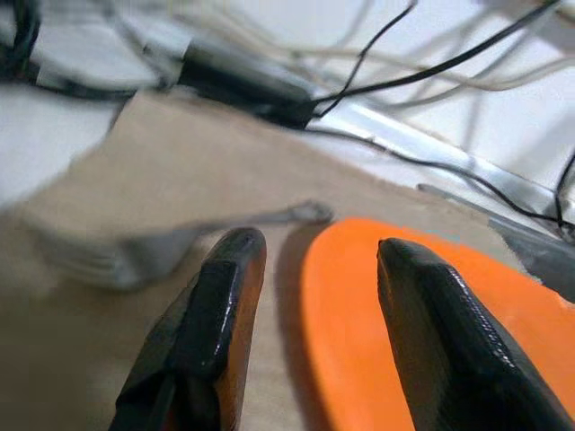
From the camera's point of view, which is nearer: the spot at (308, 71) or the fork located at (260, 219)?
fork located at (260, 219)
From the camera's point of view, which is nearer: the spot at (211, 268) or the spot at (325, 197)?
spot at (211, 268)
From the camera's point of view, which is nearer: the spot at (530, 216) or the spot at (433, 185)?
spot at (433, 185)
From the camera's point of view, which is nearer: the spot at (283, 166) or the spot at (112, 250)?
spot at (112, 250)
Find the real distance, not the image one, between the fork located at (260, 219) and the spot at (433, 185). In mm, please.
278
What's the length of the vector from the spot at (112, 250) to the spot at (211, 268) (mm)?
92
